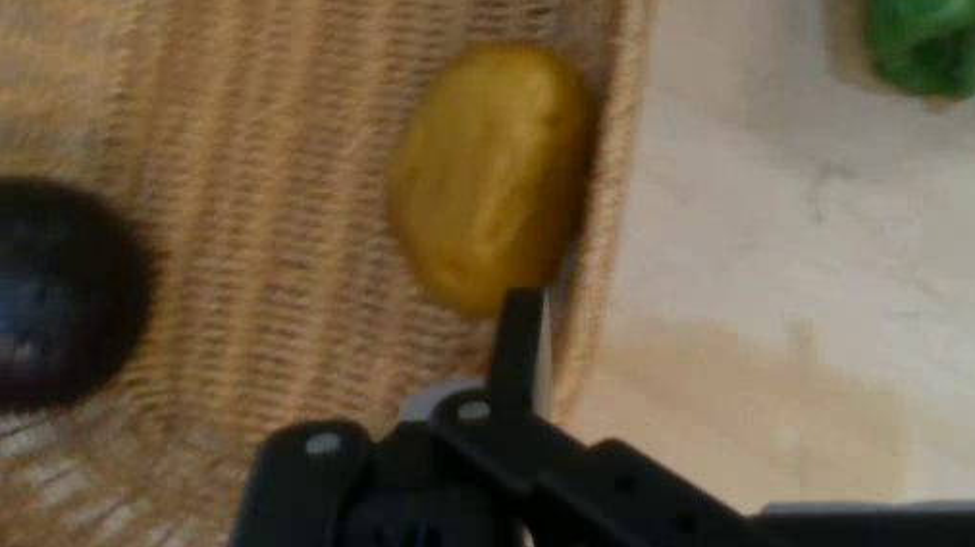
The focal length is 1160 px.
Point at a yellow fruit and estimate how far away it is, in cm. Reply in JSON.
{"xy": [488, 183], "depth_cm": 35.6}
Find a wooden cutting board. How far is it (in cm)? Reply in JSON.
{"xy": [850, 260], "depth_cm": 39.4}
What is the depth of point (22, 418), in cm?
41.0
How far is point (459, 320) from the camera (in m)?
0.407
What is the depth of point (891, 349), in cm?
38.6
